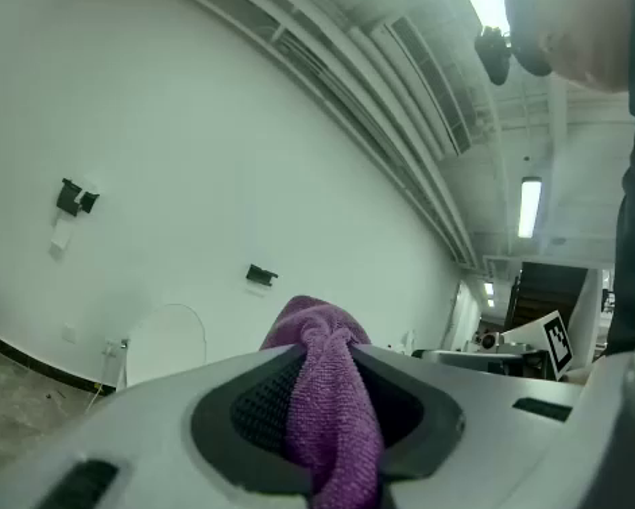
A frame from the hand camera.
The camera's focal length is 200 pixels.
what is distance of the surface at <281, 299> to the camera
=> About 1.44 m.
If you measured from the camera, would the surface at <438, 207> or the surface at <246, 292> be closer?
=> The surface at <246, 292>.
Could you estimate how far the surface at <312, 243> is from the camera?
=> About 1.55 m.
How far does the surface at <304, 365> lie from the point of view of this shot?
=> About 0.10 m.
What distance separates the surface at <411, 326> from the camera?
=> About 2.81 m.
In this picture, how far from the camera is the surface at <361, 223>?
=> About 1.88 m.
